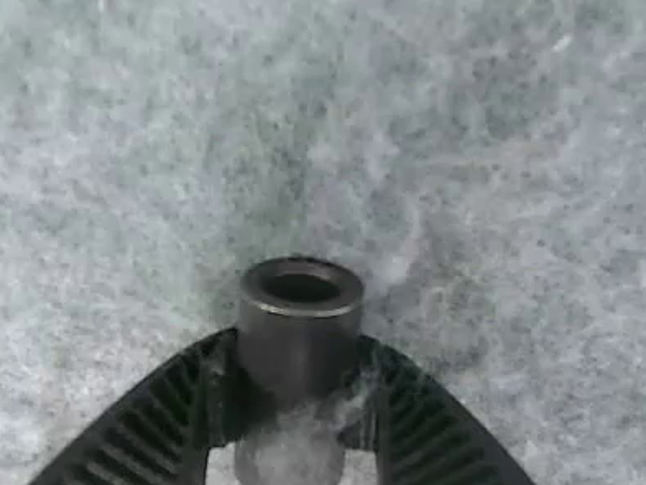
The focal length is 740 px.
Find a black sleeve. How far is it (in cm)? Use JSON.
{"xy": [298, 311], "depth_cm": 10.2}
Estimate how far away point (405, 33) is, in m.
0.11
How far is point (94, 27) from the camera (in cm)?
10.7
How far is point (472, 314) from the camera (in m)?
0.12
